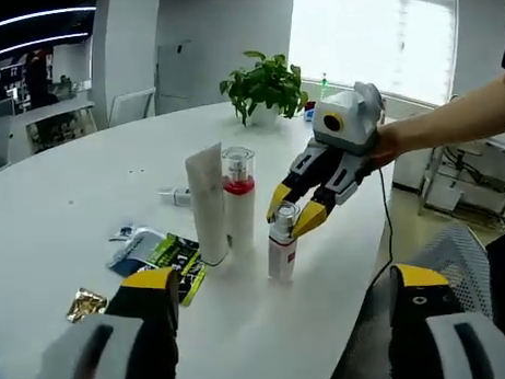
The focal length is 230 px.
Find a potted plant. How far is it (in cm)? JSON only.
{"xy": [268, 88], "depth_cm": 90.5}
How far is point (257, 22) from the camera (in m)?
2.384
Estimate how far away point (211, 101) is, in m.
3.032
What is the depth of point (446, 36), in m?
1.570
